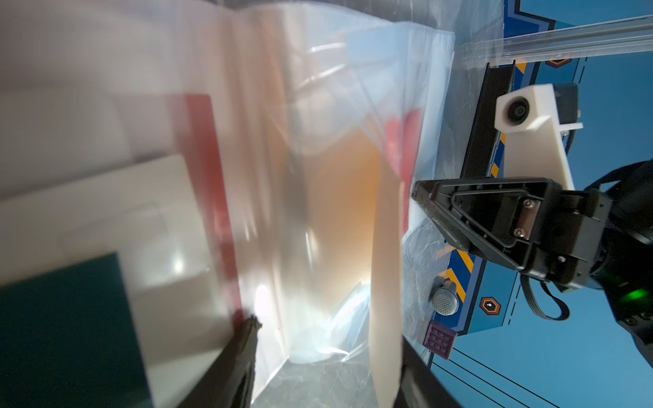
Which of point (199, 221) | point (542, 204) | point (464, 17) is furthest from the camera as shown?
point (464, 17)

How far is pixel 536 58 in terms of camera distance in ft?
1.758

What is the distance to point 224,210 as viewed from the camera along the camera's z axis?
7.8 centimetres

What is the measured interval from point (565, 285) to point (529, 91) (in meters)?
0.141

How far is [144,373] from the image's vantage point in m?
0.067

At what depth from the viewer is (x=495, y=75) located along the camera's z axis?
1.310ft

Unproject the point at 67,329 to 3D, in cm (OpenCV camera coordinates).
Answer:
(-5.7, 2.8, 5.2)

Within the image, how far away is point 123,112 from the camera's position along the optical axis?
1.96 inches

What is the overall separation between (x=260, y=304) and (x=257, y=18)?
10.0cm

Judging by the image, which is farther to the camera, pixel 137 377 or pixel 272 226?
pixel 272 226

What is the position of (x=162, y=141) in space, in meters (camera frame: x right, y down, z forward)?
(-0.039, -0.014, 0.057)

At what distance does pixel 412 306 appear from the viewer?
0.351m

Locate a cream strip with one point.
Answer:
(385,282)

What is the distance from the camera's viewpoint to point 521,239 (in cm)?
17.1

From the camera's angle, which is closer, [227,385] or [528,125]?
[227,385]

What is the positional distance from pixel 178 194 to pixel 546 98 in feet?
0.859

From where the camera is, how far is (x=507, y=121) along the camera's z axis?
207 mm
